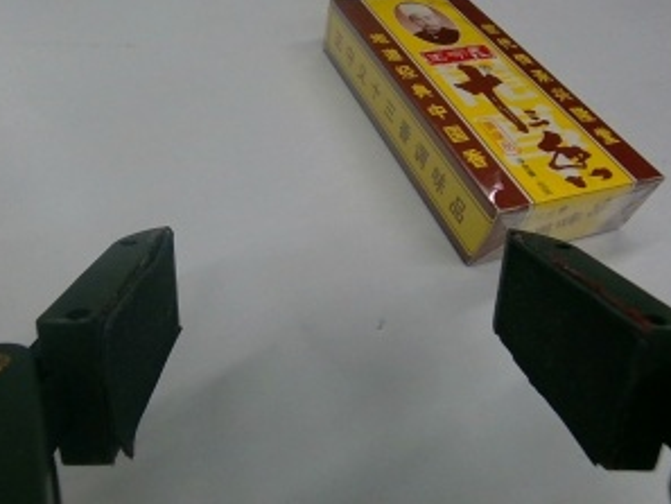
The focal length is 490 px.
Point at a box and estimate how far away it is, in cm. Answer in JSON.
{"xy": [509, 154], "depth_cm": 13.9}
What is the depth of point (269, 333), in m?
0.125
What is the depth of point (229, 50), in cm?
20.5
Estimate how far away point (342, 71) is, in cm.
19.7
